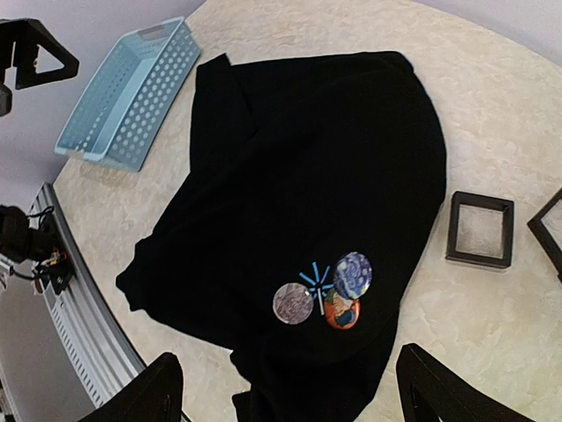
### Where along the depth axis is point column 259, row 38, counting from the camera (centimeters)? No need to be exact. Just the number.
47

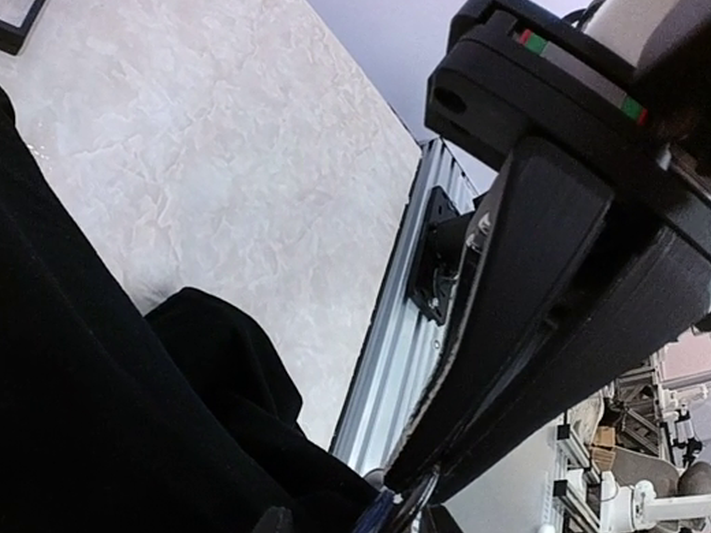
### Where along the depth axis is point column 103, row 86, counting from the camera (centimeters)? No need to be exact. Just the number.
29

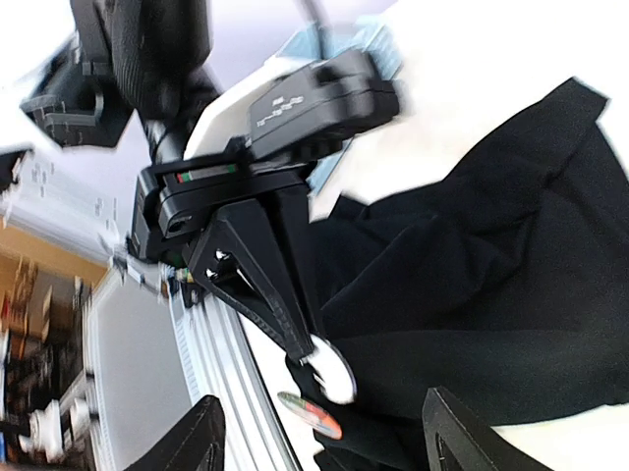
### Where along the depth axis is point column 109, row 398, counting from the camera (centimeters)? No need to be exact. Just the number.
58

